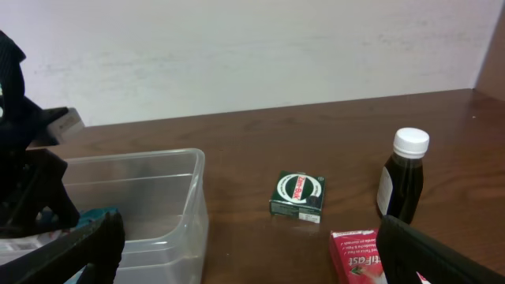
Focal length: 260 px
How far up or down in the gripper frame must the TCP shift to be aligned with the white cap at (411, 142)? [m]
0.033 down
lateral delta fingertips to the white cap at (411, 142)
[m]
0.156 right
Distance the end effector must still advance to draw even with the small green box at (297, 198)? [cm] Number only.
18.3
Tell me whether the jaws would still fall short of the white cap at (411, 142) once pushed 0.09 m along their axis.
yep
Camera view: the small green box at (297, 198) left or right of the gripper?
right
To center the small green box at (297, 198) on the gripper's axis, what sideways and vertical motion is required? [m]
0.056 right; 0.122 down
